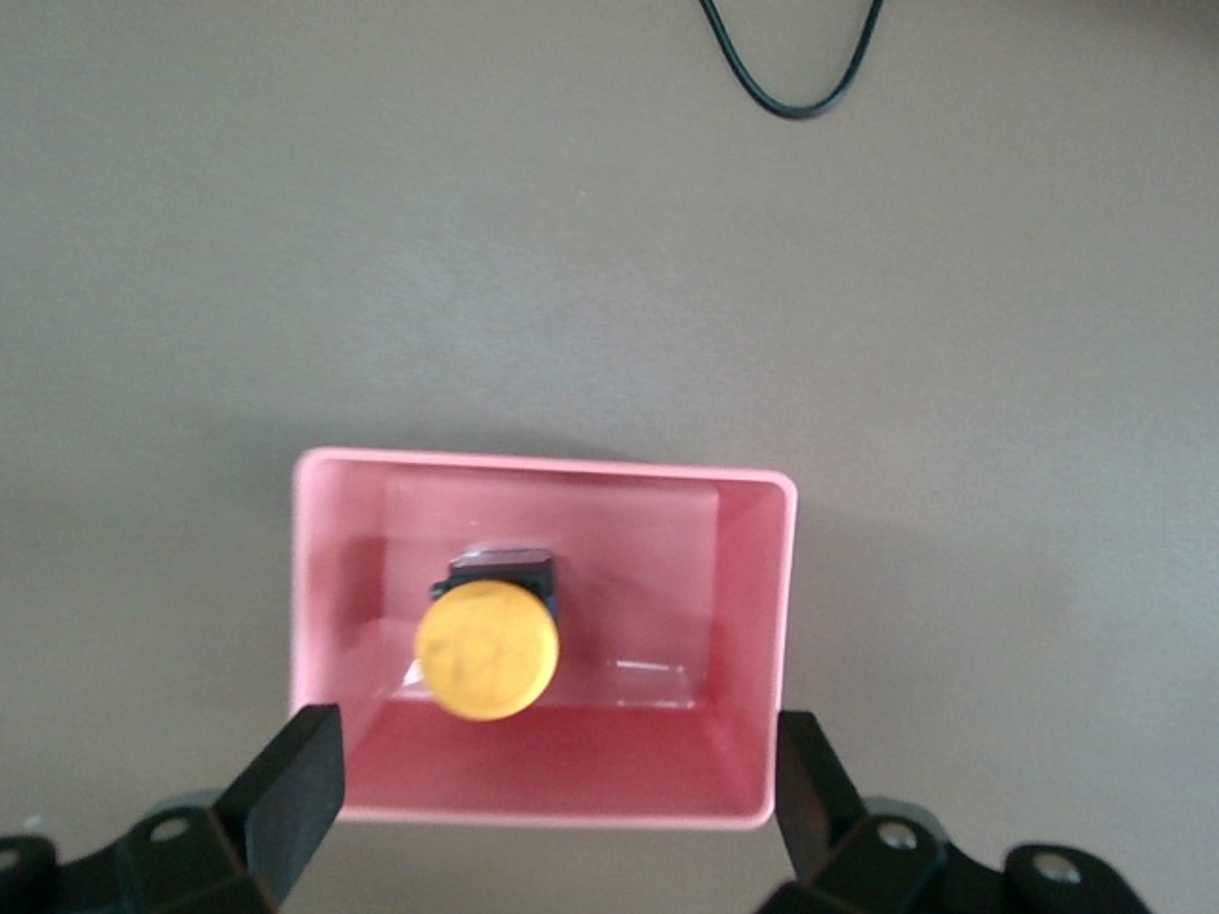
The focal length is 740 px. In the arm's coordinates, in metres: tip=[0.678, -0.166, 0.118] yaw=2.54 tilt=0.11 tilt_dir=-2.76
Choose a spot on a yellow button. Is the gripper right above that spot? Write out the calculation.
Yellow button: at (488, 636)
Where the gripper would land: (565, 604)
Gap right in the image ≈ -0.020 m
Gap up in the image ≈ 0.010 m (as if seen from straight overhead; perspective puts the point's pixel below the landing spot)
Image right, in the arm's axes = (cos(yaw), sin(yaw)) = (cos(2.54), sin(2.54)) = (-0.824, 0.566)
Image up, in the arm's axes = (-sin(yaw), cos(yaw)) = (-0.566, -0.824)
Move = gap right * image right + gap up * image up = -0.020 * (-0.824, 0.566) + 0.010 * (-0.566, -0.824) = (0.011, -0.020) m
New position = tip + move = (0.678, -0.166) + (0.011, -0.020) = (0.689, -0.186) m
Length of the move = sqrt(0.011^2 + (-0.020)^2) = 0.023 m
Lined up (within 0.02 m)? 0.023 >= 0.02, so no
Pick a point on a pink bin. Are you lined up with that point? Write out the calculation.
Pink bin: at (650, 732)
Where the gripper would land: (565, 604)
Gap right in the image ≈ 0.032 m
Gap up in the image ≈ -0.046 m
Image right, in the arm's axes = (cos(yaw), sin(yaw)) = (cos(2.54), sin(2.54)) = (-0.824, 0.566)
Image up, in the arm's axes = (-sin(yaw), cos(yaw)) = (-0.566, -0.824)
Move = gap right * image right + gap up * image up = 0.032 * (-0.824, 0.566) + (-0.046) * (-0.566, -0.824) = (0.000, 0.056) m
New position = tip + move = (0.678, -0.166) + (0.000, 0.056) = (0.678, -0.110) m
Length of the move = sqrt(0.000^2 + 0.056^2) = 0.056 m
Lined up (within 0.02 m)? 0.056 >= 0.02, so no
